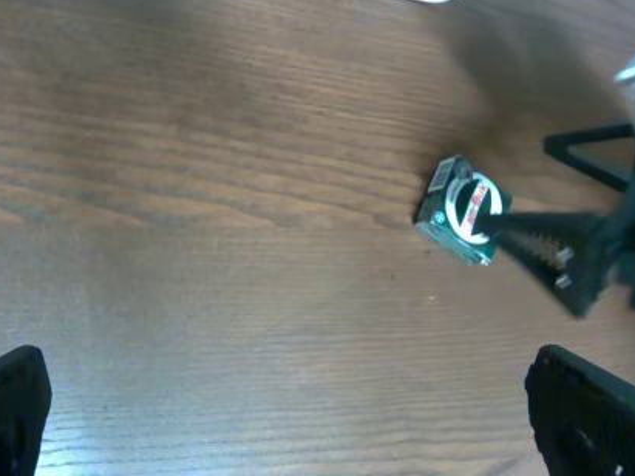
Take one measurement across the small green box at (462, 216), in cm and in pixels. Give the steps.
Real span ≈ 6.3 cm
Edges: (444, 245), (487, 179)
Apparent span = √((487 − 444)² + (245 − 179)²) = 79 px
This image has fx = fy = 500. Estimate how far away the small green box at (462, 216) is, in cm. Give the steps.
Distance from the camera = focal length × real span ÷ apparent span = 500 × 6.3 ÷ 79 = 39.9 cm
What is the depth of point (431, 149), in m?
0.41
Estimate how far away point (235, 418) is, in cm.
32.5
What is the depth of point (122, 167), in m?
0.33
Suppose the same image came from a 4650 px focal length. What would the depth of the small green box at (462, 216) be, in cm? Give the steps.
Distance from the camera = focal length × real span ÷ apparent span = 4650 × 6.3 ÷ 79 = 370.8 cm
